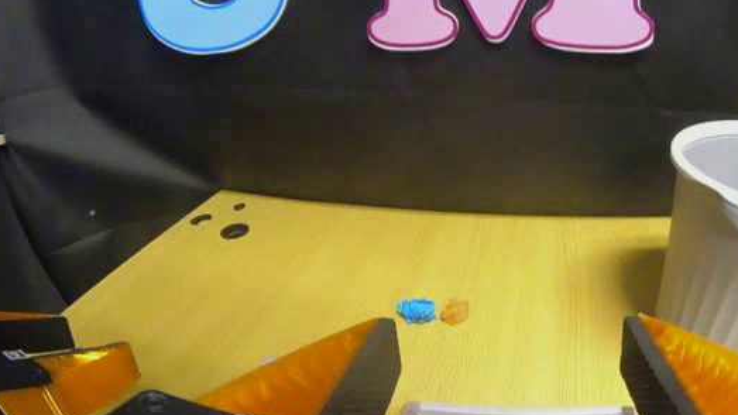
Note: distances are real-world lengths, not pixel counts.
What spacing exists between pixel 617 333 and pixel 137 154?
0.842 metres

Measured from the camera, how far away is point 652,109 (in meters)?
0.499

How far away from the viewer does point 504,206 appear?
0.668 meters

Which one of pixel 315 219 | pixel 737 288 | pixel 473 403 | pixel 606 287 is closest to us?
pixel 737 288

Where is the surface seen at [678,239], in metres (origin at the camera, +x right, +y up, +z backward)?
(0.249, -0.040, -0.310)

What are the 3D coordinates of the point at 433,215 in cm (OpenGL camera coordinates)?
(10.2, -1.4, -71.2)

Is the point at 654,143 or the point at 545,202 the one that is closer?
the point at 654,143

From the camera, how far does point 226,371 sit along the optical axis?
0.456 meters

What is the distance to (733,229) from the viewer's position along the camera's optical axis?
23.7cm

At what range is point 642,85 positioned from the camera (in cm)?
48.1

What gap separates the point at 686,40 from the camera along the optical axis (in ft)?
1.388

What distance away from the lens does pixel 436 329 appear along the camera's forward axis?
48.5cm

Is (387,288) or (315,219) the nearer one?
(387,288)

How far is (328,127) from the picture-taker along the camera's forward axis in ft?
2.204

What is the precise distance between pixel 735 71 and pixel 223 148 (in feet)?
2.674

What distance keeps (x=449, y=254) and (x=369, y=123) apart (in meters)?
0.239

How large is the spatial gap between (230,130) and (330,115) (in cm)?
19.7

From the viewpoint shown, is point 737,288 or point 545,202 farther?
point 545,202

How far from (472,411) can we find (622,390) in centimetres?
14.4

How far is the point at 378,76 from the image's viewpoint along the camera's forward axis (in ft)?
1.944

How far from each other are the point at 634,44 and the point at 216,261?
0.672m

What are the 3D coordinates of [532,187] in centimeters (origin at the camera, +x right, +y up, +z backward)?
(23.8, 3.1, -63.0)

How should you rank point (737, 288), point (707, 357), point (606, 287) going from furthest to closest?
1. point (606, 287)
2. point (737, 288)
3. point (707, 357)
